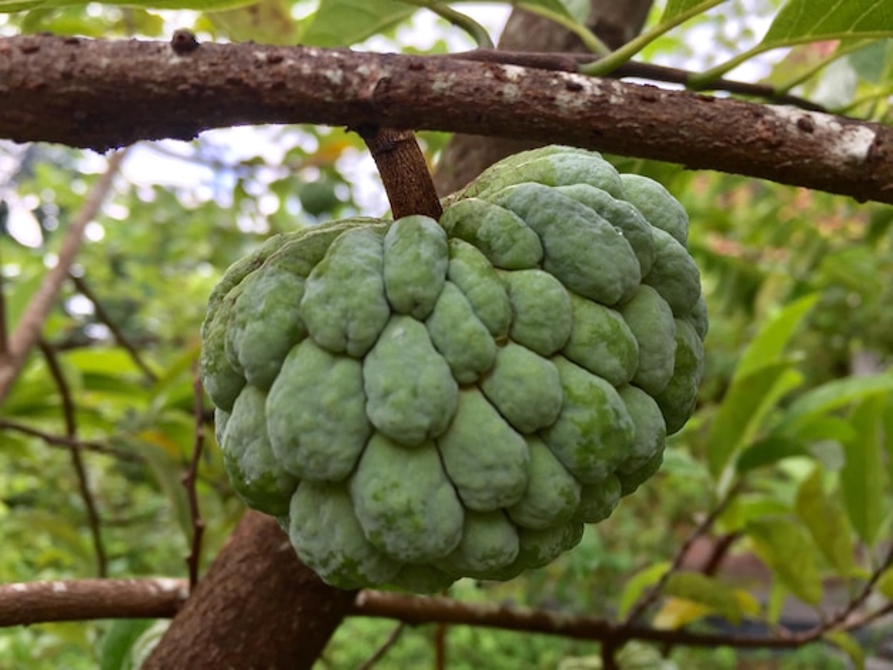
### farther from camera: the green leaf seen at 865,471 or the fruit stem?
the green leaf

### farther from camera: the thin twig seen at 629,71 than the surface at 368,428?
yes

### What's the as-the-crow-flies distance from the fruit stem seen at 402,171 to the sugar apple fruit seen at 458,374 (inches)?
1.8 inches

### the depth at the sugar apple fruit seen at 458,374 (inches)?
8.1 inches

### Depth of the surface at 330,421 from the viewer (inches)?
8.1 inches

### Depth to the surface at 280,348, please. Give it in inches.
8.3 inches

